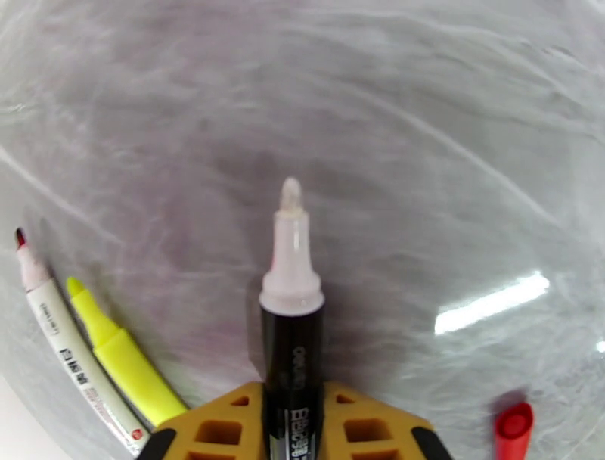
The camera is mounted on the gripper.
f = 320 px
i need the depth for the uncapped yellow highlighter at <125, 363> 9.1 centimetres
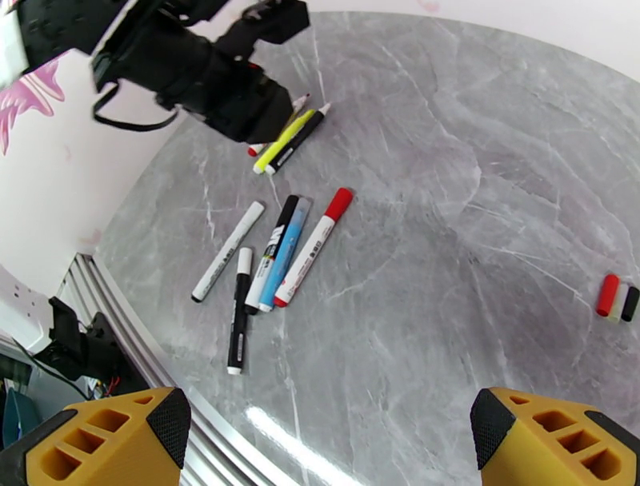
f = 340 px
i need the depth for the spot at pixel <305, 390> 30.5 centimetres
